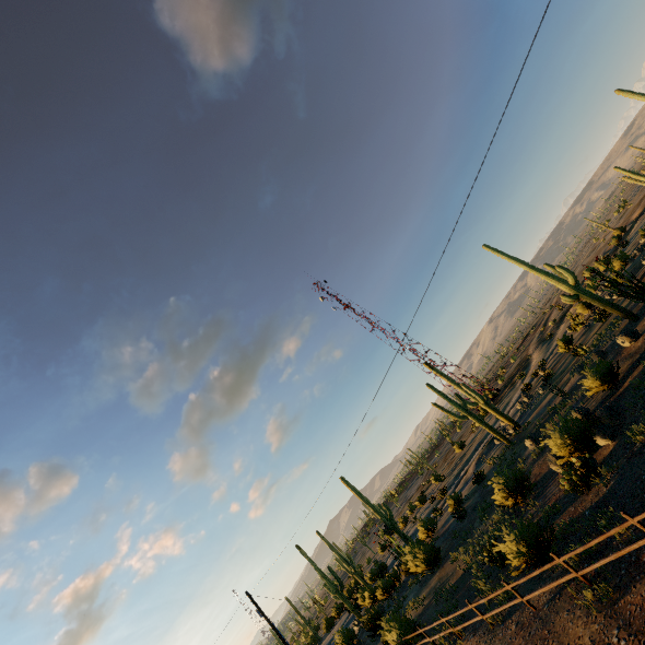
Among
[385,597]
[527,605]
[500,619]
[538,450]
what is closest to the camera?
[527,605]

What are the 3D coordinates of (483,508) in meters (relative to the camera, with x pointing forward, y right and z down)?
(23.11, 10.63, 12.23)

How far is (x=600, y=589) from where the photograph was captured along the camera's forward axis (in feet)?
27.5

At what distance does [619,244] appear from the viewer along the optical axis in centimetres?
7133

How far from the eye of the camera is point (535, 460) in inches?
838

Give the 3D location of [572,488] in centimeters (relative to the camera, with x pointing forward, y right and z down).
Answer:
(1293, 921, 609)

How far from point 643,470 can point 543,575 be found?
459 cm

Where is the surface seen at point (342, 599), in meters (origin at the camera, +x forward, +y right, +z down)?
(33.24, 1.96, 26.06)

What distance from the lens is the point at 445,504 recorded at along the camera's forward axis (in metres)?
39.2

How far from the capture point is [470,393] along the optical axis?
32.6 m

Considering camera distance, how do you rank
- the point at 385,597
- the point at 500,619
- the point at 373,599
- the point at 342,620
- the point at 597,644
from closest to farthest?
the point at 597,644 → the point at 500,619 → the point at 385,597 → the point at 373,599 → the point at 342,620

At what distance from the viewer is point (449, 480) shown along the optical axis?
52.0m

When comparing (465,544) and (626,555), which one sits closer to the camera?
(626,555)

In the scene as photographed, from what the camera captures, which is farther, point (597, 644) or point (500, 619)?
point (500, 619)

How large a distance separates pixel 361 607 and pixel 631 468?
3994cm

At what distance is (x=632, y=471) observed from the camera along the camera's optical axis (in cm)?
1091

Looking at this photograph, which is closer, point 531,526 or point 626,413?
point 531,526

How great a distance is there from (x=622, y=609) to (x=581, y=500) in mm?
6061

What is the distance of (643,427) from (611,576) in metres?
5.87

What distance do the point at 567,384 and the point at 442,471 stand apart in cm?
6002

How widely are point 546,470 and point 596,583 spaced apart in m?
10.9

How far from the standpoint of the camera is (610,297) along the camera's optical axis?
36108mm

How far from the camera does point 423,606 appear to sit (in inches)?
838
